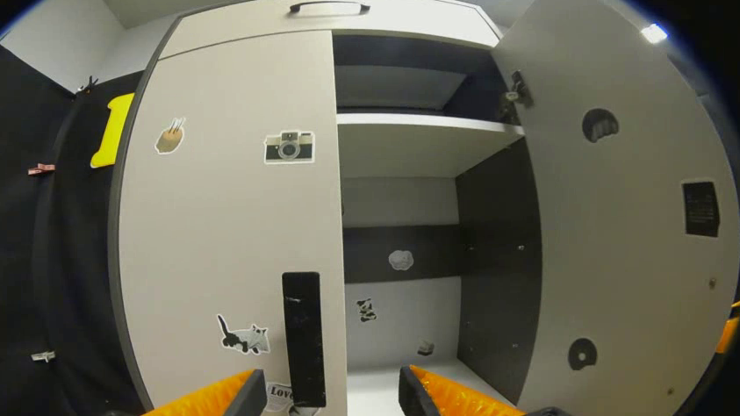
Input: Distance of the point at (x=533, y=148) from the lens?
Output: Approximately 29.8 cm.
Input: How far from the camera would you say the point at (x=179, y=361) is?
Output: Approximately 20.6 cm.
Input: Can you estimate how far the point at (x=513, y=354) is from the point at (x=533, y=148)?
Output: Approximately 32.0 cm.
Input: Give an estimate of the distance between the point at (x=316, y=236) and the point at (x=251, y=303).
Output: Approximately 9.6 cm.
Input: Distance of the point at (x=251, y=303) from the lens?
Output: Approximately 23.1 cm.
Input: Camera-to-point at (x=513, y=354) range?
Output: Approximately 32.4 cm.
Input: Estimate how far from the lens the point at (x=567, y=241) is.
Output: Approximately 24.1 cm.
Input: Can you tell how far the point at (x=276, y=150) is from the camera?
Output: Approximately 26.0 cm.
